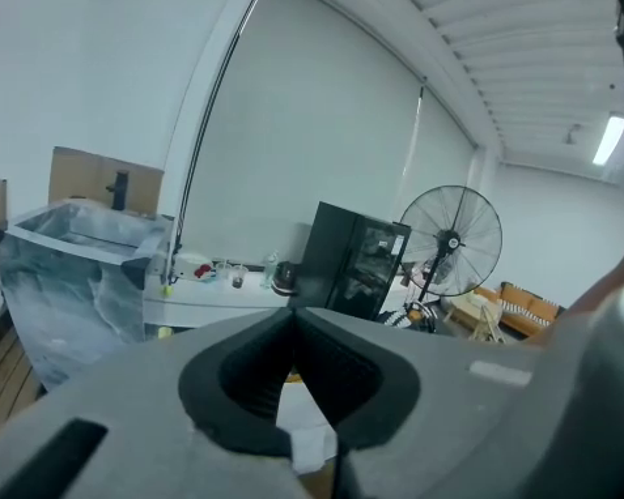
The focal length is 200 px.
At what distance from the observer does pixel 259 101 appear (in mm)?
948

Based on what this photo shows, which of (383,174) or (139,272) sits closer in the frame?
(139,272)

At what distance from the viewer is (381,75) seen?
1254 millimetres

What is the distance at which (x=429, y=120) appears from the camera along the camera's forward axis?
5.653 feet

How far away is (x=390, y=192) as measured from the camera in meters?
1.760

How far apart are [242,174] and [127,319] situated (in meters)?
0.954

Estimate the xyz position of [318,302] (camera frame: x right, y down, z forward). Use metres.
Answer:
(0.036, 0.282, 1.060)

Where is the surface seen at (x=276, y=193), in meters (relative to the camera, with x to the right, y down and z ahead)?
(-0.231, -0.363, 1.241)

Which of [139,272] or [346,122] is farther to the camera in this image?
[346,122]

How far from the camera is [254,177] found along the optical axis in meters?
1.127

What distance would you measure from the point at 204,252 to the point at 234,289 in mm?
304

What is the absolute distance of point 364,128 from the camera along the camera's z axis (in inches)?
53.85

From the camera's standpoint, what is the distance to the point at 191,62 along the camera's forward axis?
552mm

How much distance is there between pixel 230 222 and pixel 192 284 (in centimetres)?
44.2

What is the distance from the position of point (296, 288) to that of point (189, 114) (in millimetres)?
1166

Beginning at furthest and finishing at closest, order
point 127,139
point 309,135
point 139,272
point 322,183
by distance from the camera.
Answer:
point 322,183
point 309,135
point 127,139
point 139,272

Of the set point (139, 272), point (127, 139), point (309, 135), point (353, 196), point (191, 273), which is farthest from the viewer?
point (353, 196)

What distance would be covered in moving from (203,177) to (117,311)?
2.812 ft

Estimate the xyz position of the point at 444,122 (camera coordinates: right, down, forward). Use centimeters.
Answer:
(165.6, -145.4, 186.3)

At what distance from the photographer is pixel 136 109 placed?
53.3 cm

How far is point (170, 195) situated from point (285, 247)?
0.849 m

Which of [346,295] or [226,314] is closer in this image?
[346,295]

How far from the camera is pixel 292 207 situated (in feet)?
4.373
